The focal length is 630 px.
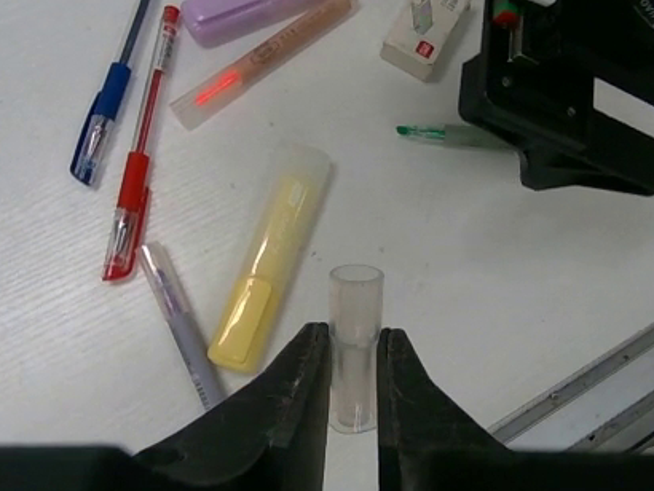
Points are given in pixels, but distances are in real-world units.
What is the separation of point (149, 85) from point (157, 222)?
72 millimetres

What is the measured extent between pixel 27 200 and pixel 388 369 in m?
0.266

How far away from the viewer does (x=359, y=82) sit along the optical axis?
1.120ft

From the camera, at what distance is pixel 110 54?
33.8 cm

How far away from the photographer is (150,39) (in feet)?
1.118

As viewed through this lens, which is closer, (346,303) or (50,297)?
(346,303)

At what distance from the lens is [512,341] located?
0.316 m

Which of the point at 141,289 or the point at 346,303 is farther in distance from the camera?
the point at 141,289

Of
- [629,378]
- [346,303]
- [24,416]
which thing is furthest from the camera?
[629,378]

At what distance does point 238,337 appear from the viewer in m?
0.297

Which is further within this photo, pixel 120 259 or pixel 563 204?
pixel 563 204

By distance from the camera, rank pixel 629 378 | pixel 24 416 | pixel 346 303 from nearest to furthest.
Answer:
pixel 346 303 < pixel 24 416 < pixel 629 378

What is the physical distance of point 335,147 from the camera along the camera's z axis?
33.3 centimetres

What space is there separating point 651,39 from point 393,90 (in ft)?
0.522

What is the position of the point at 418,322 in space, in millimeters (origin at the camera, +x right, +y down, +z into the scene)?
(47, 40, 316)

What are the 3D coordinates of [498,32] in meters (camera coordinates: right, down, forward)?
(0.058, -0.071, 0.207)

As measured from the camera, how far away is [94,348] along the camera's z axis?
0.306 m

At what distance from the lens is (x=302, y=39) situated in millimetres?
341

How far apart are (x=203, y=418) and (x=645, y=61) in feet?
0.642

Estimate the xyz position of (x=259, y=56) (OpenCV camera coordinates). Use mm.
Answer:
(-35, -98, 332)

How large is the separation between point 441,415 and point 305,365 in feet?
0.102

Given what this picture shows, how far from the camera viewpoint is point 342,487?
29.8 cm

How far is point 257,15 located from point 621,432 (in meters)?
0.298
